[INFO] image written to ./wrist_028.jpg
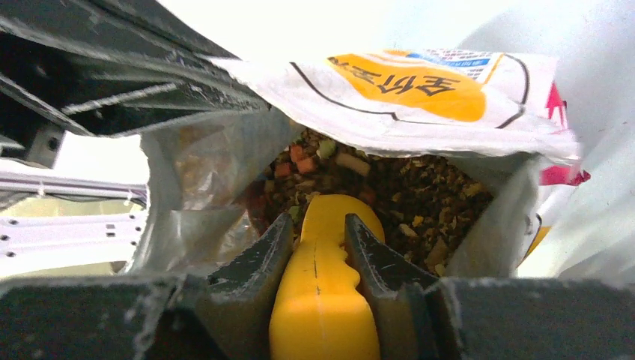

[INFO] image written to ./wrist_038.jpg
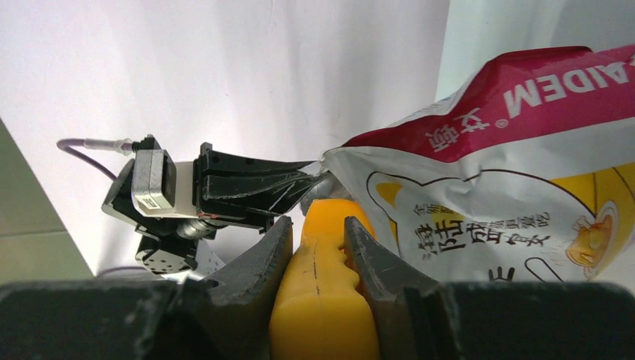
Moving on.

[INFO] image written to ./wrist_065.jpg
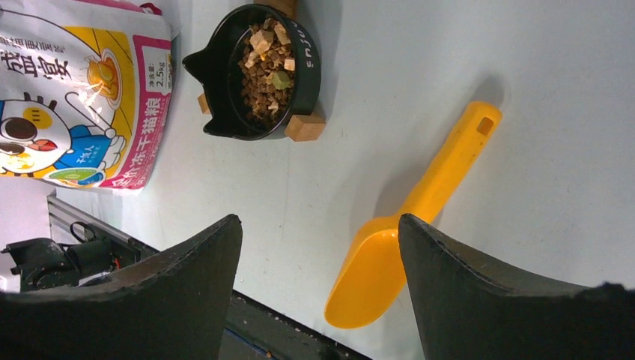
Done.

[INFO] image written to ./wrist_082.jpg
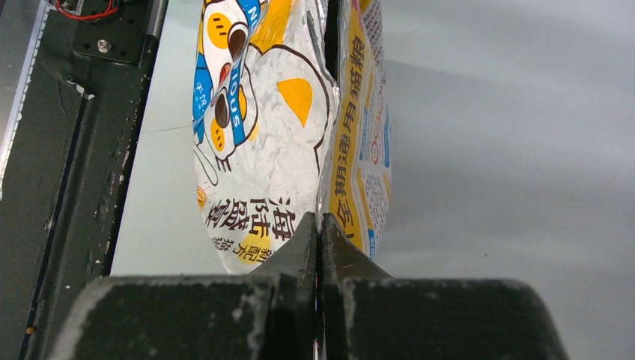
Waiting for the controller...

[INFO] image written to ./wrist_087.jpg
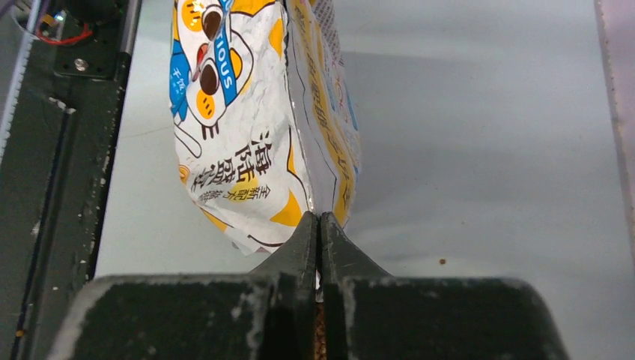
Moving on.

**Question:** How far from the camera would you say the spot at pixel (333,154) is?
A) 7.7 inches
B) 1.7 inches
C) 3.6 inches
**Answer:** A

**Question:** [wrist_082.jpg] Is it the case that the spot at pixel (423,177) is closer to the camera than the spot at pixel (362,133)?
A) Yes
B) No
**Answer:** B

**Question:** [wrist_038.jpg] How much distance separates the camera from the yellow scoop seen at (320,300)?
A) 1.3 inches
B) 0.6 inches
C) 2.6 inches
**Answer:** C

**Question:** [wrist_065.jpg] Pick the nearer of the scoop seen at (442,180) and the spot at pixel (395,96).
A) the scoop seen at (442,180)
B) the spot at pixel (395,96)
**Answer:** A

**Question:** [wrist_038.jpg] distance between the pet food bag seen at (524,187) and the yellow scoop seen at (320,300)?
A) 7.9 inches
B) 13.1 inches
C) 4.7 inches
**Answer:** A

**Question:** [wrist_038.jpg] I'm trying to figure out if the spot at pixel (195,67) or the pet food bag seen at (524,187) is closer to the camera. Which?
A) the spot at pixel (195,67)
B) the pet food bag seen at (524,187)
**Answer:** B

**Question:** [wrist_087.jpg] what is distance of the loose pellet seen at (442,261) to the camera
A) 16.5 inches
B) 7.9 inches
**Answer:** A

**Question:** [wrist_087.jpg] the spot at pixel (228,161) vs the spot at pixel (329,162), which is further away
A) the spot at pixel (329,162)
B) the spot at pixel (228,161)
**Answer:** B

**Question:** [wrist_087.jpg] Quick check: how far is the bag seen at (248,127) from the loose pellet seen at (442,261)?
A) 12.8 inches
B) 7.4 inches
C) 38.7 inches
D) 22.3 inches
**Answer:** A

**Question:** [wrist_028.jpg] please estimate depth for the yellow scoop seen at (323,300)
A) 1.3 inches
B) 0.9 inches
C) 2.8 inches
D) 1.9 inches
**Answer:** C

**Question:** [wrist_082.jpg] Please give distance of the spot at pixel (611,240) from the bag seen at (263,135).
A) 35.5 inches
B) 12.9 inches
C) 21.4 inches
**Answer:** C

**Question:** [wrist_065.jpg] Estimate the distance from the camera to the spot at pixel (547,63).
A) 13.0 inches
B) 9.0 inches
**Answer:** B

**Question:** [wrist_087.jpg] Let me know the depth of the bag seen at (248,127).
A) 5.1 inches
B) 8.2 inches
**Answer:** B

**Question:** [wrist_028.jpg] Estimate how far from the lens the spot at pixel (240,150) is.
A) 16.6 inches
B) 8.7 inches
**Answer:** B

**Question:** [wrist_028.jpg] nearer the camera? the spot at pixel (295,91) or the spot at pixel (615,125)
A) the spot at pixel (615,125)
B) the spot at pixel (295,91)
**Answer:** B

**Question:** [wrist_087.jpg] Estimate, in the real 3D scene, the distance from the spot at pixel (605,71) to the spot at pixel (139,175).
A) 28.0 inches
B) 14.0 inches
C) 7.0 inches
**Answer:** A

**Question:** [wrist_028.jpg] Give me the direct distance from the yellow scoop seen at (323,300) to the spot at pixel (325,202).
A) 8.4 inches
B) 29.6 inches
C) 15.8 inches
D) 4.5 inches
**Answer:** D

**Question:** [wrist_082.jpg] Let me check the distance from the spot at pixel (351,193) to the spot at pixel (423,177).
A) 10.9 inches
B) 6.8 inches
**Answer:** A

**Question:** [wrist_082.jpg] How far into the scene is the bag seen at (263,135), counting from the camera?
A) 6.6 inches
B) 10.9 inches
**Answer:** A

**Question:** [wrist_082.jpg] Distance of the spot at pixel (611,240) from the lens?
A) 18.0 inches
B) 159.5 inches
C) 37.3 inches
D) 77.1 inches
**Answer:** A

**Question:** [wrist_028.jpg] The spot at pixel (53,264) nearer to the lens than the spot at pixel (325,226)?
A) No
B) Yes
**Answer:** A

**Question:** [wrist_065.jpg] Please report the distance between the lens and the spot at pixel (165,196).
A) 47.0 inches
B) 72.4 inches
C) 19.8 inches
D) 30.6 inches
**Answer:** C

